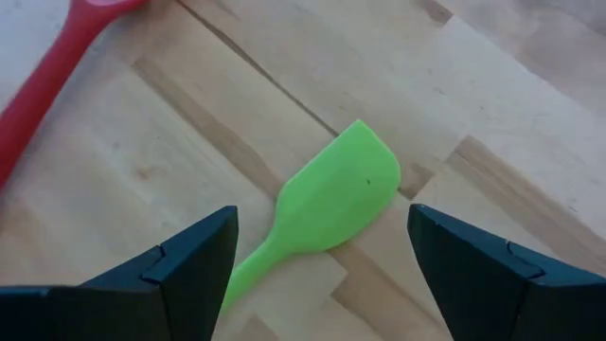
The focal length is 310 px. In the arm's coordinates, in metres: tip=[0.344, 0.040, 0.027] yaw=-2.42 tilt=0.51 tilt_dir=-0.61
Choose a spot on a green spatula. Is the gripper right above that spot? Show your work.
Green spatula: pixel (335, 195)
Where the gripper would land: (334, 218)
Error right in the picture ≈ 0.000 m
Error up in the picture ≈ 0.011 m
Picture right, in the arm's axes = (cos(yaw), sin(yaw)) = (cos(-2.42), sin(-2.42)) = (-0.751, -0.661)
Picture up, in the arm's axes = (-sin(yaw), cos(yaw)) = (0.661, -0.751)
Move = error right × picture right + error up × picture up = 0.000 × (-0.751, -0.661) + 0.011 × (0.661, -0.751) = (0.007, -0.008) m
Goal = tip + move = (0.344, 0.040) + (0.007, -0.008) = (0.351, 0.032) m
Length of the move = √(0.007² + (-0.008)²) = 0.011 m
Lined up (within 0.02 m)? 0.011 < 0.02, so yes
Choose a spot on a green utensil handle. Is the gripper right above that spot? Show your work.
Green utensil handle: pixel (268, 255)
Where the gripper would land: (334, 218)
Error right in the picture ≈ -0.031 m
Error up in the picture ≈ -0.017 m
Picture right, in the arm's axes = (cos(yaw), sin(yaw)) = (cos(-2.42), sin(-2.42)) = (-0.751, -0.661)
Picture up, in the arm's axes = (-sin(yaw), cos(yaw)) = (0.661, -0.751)
Move = error right × picture right + error up × picture up = -0.031 × (-0.751, -0.661) + (-0.017) × (0.661, -0.751) = (0.012, 0.033) m
Goal = tip + move = (0.344, 0.040) + (0.012, 0.033) = (0.356, 0.073) m
Length of the move = √(0.012² + 0.033²) = 0.035 m
Lined up (within 0.02 m)? 0.035 ≥ 0.02, so no
